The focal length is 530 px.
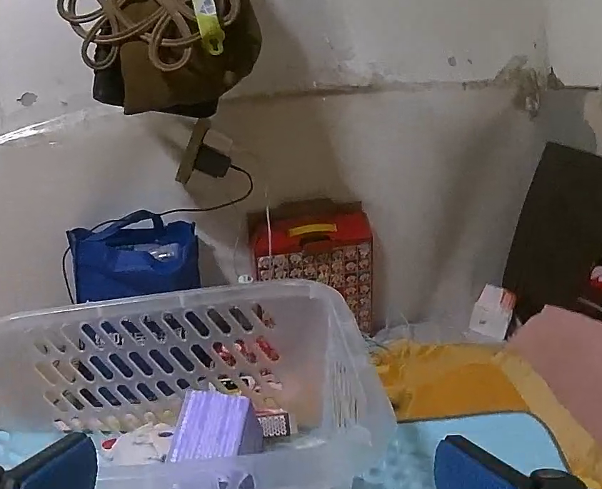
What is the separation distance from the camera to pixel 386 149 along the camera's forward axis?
1.142m

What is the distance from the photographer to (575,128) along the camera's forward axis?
3.678 feet

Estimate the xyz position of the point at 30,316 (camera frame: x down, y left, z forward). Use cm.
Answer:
(5.0, 20.1, 35.8)

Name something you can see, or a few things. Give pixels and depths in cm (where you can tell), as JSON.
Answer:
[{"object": "wall charger", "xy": [213, 161], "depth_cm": 102.1}, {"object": "pale blue mat", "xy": [474, 436]}, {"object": "basket", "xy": [160, 407], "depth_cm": 38.5}, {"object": "lilac block", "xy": [213, 427], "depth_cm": 25.5}]

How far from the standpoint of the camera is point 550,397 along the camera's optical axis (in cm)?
74.8

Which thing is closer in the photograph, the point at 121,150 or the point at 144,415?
the point at 144,415

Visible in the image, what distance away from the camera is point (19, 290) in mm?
1013

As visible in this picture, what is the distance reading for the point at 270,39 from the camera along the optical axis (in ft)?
3.333

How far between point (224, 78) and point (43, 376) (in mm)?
584

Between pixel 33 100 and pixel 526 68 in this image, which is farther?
pixel 526 68

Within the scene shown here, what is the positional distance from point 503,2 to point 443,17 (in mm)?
176

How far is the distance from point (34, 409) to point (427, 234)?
39.71 inches

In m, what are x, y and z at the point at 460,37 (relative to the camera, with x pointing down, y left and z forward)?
(-0.476, -0.364, 1.108)

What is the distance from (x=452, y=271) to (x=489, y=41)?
0.568 metres

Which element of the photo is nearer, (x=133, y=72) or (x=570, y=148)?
(x=133, y=72)

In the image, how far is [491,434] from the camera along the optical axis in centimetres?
37.6

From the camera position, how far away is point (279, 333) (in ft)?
1.229

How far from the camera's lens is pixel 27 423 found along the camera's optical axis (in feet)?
1.212
